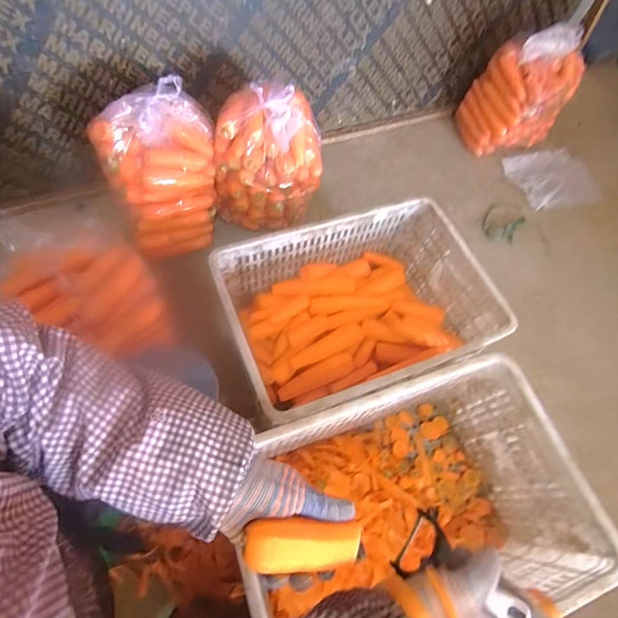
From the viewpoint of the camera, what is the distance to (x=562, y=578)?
0.55m

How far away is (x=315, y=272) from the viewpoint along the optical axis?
87.3 centimetres

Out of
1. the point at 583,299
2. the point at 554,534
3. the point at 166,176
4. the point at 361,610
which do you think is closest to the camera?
the point at 361,610

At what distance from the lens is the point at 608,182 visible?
4.040 feet

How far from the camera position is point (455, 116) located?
123.7 centimetres

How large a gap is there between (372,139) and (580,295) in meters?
0.74

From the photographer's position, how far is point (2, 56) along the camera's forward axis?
782 millimetres

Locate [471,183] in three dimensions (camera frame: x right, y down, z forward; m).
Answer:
(0.496, -0.384, 1.174)

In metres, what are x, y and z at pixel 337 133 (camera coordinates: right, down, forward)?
(0.087, -0.542, 1.189)

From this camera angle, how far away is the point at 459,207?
112.1 cm

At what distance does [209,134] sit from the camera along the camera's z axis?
820 millimetres

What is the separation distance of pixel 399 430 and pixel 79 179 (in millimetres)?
1008

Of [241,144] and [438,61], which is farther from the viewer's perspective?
[438,61]

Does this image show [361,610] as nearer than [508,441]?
Yes

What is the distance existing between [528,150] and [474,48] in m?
0.36

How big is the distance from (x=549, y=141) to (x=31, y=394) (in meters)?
1.56

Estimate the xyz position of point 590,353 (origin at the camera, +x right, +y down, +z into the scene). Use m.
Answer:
(0.694, 0.109, 0.948)

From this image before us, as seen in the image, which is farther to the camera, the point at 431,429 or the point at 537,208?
the point at 537,208

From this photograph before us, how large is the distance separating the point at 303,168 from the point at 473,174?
65.5 centimetres

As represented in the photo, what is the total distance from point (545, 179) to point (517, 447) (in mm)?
897

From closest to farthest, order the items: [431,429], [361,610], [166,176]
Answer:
1. [361,610]
2. [166,176]
3. [431,429]

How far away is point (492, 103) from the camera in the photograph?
1111 millimetres

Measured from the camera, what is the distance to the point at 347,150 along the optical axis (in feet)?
3.89
